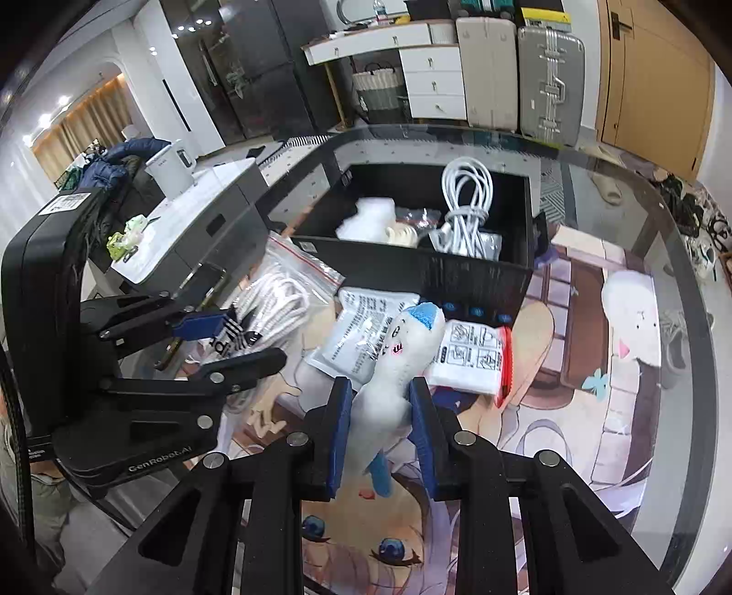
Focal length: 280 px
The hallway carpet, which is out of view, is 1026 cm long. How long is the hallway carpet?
The hallway carpet is 1026 cm long.
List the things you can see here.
There is a white and blue soft toy, a black box, white cables, small packets, a glass table, suitcases, a white desk, a door and some shoes.
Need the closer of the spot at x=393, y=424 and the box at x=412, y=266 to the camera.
The spot at x=393, y=424.
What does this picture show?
A black robotic gripper works over a glass-topped table with an anime-style mat and several small items on it, in a room with suitcases and a white desk in the background.
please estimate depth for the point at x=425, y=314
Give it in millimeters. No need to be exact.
119 mm.
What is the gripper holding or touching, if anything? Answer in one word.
Toy
